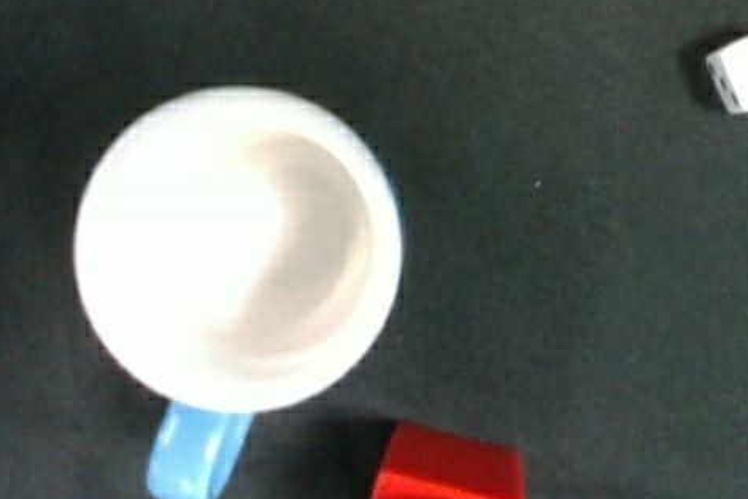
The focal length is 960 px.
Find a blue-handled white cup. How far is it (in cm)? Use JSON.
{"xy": [237, 250], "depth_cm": 22.6}
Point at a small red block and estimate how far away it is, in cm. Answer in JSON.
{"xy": [448, 483], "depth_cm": 20.3}
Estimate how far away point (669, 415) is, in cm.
23.7
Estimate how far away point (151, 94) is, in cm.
23.8
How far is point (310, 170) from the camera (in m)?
0.227
